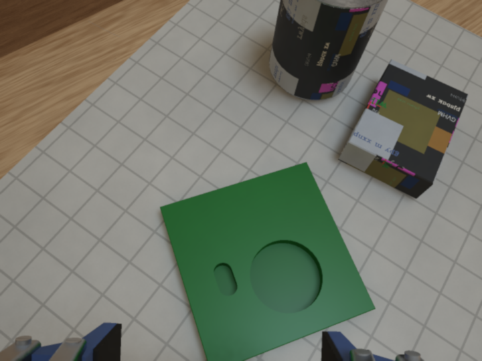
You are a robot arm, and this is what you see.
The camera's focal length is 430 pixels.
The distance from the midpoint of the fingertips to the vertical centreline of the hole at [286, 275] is 0.07 meters.
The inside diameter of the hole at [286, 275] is 0.05 meters.
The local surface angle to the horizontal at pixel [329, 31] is 90°.
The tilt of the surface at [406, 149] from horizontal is 0°.
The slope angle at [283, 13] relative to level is 90°.
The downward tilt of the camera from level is 65°.
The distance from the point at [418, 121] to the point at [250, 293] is 0.18 meters.
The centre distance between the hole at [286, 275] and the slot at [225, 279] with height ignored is 0.04 meters.
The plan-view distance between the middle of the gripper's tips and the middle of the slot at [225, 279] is 0.05 meters.
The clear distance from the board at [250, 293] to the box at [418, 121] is 0.03 meters.
